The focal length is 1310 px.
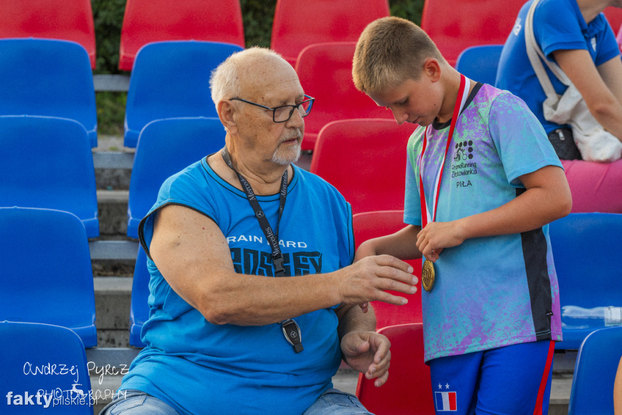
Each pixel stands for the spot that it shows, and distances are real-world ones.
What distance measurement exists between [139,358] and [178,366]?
0.26 m

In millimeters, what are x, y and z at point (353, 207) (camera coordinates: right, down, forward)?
(181, 1, 5562)

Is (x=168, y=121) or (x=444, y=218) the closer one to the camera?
(x=444, y=218)

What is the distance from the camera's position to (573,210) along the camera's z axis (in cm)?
491

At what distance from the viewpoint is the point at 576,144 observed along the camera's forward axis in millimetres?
4863

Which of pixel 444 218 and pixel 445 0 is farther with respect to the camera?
pixel 445 0

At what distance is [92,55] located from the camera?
8109 mm

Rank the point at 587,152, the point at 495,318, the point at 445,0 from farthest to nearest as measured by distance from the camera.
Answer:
1. the point at 445,0
2. the point at 587,152
3. the point at 495,318

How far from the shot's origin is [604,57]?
475 cm

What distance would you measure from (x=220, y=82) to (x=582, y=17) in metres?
1.38

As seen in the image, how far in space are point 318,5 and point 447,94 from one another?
5.32 metres

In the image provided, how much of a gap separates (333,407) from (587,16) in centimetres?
189

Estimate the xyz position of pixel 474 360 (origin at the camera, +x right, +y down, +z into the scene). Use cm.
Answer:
(40, 37, 318)

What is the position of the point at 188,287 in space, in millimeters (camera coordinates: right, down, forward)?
(-296, 193, 3176)

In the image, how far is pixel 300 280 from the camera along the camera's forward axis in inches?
126

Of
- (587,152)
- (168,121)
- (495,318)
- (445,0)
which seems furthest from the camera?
(445,0)

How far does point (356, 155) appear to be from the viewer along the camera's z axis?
554 centimetres

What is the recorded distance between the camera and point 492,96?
10.5 ft

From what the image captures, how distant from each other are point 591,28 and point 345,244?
1.34 meters

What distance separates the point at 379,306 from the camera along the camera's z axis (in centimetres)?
482

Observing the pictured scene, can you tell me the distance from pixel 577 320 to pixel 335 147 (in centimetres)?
133

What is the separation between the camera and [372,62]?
3291 mm

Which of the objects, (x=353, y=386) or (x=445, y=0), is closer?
(x=353, y=386)
